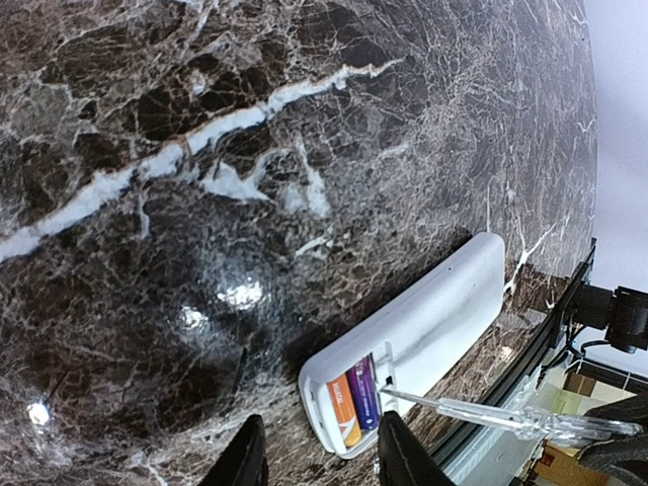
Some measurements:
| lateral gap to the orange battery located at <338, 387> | right: 0.6 centimeters |
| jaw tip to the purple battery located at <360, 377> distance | 3.1 centimeters |
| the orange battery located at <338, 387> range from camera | 11.4 centimeters |
